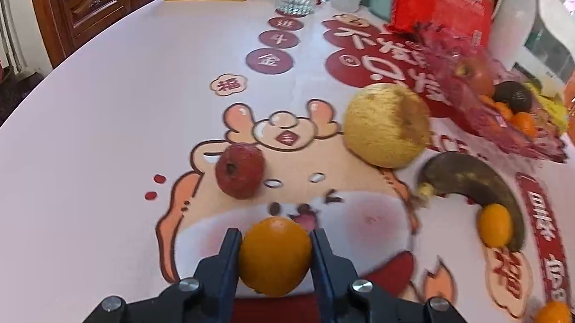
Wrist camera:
Comparing the rough yellow fruit located at (386, 121) and the small orange located at (276, 250), the physically smaller object is the small orange.
Camera depth of the rough yellow fruit located at (386, 121) relative to the small orange located at (276, 250): farther.
Since the small orange located at (276, 250) won't move, the banana located at (467, 175) must go to the left in the image to meet it.
Toward the banana located at (467, 175), the small orange located at (276, 250) must move in the image in this vertical direction: up.
Sliding the banana located at (467, 175) over to the rough yellow fruit located at (386, 121) would move it in the image in this vertical direction: up.
